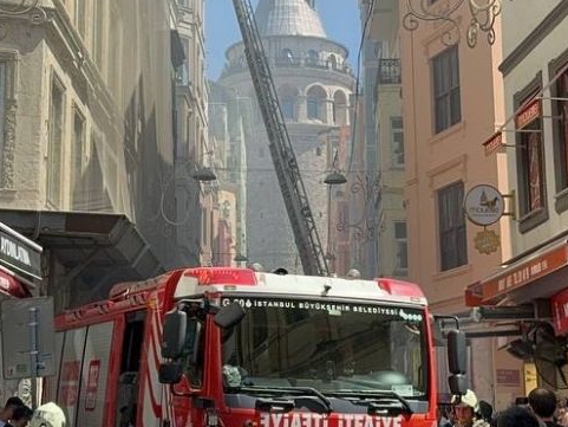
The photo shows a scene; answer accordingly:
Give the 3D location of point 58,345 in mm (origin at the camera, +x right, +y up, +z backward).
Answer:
(-3035, -1774, -17784)

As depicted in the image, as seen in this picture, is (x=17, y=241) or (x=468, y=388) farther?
(x=17, y=241)

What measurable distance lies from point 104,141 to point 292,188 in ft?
53.4

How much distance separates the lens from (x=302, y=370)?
12.0 meters

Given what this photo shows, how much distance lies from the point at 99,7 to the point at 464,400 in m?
21.2

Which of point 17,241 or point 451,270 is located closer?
point 17,241

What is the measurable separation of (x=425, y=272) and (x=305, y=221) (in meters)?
14.4

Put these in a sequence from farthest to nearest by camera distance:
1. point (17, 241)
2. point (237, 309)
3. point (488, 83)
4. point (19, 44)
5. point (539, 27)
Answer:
point (488, 83) → point (19, 44) → point (539, 27) → point (17, 241) → point (237, 309)

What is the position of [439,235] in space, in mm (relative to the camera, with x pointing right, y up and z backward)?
(3983, -568, -33481)

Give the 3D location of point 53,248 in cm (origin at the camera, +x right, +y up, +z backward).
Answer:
(-490, -75, -2801)

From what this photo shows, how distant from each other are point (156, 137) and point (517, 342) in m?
25.1

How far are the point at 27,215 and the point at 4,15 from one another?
387 centimetres

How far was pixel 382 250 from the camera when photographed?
44.9 meters

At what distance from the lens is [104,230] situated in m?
26.2

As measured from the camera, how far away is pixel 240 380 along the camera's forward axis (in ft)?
38.4

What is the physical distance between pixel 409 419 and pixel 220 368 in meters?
1.80

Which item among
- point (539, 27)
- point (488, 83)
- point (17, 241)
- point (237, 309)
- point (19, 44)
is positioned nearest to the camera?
point (237, 309)

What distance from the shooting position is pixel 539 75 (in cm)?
2157

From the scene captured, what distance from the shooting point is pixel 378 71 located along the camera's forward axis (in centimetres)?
4669

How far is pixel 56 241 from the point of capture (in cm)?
2720

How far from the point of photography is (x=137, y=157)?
131 ft

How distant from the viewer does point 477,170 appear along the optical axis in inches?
1251

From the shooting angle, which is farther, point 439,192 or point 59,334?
point 439,192
